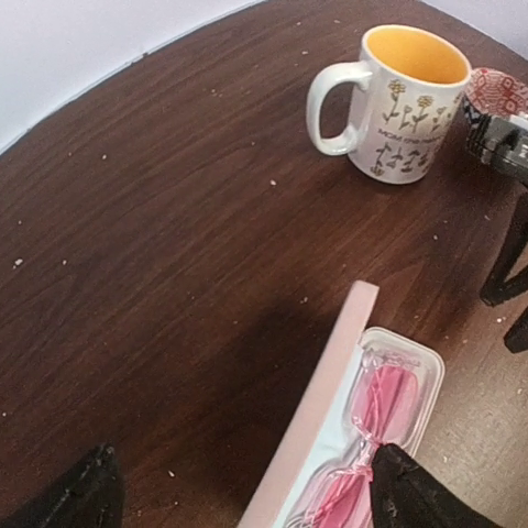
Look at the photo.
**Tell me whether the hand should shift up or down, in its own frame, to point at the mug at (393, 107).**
up

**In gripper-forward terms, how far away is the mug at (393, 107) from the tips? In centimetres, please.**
roughly 20.3 centimetres

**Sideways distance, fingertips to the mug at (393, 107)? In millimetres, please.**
106 millimetres to the right

